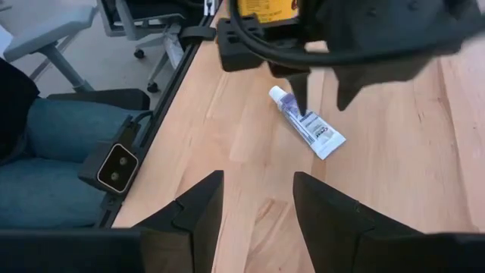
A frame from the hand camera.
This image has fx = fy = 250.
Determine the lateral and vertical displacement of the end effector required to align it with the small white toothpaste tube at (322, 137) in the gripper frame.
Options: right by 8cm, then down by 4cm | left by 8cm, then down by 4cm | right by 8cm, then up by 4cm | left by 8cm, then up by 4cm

right by 8cm, then down by 4cm

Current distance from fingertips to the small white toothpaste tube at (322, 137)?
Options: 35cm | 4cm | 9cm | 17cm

17cm

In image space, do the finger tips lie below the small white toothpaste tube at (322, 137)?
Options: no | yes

yes

